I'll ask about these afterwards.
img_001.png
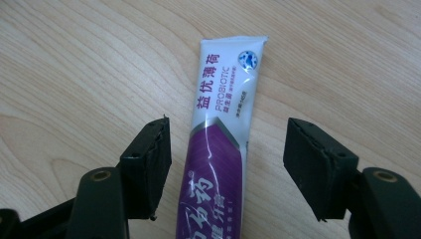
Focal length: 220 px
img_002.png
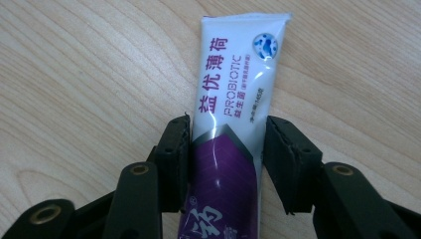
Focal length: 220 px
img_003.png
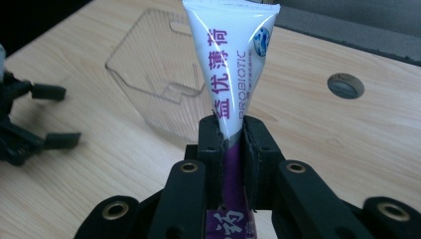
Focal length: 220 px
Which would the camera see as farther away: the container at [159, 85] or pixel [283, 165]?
The more distant is the container at [159, 85].
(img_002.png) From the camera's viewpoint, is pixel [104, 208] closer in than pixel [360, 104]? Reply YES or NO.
YES
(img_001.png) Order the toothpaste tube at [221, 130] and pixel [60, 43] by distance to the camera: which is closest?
That's the toothpaste tube at [221, 130].
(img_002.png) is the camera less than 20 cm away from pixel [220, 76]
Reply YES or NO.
YES
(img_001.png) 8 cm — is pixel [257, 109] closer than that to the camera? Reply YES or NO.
NO
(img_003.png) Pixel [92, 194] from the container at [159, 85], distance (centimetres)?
They're about 16.5 cm apart.
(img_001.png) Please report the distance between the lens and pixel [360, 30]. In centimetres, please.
Somewhere near 16.0 cm.
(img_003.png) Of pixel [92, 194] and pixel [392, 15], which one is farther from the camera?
I think pixel [392, 15].
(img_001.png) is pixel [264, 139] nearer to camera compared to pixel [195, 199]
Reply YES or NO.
NO
